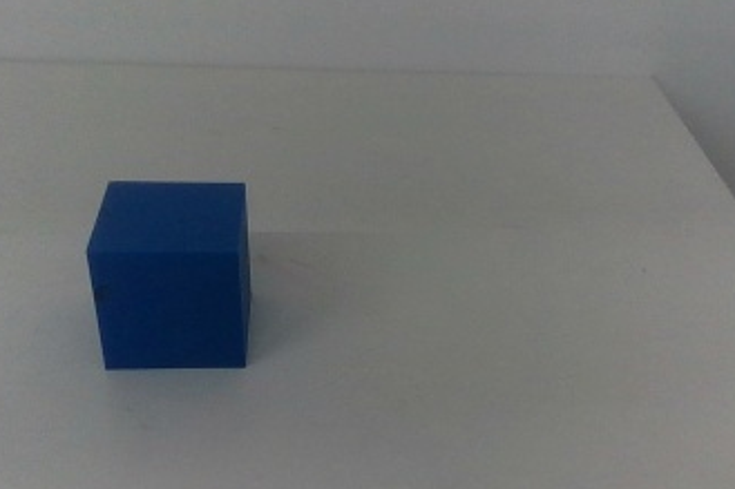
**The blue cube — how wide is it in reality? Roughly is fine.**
roughly 55 mm

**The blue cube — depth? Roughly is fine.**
356 mm or so.

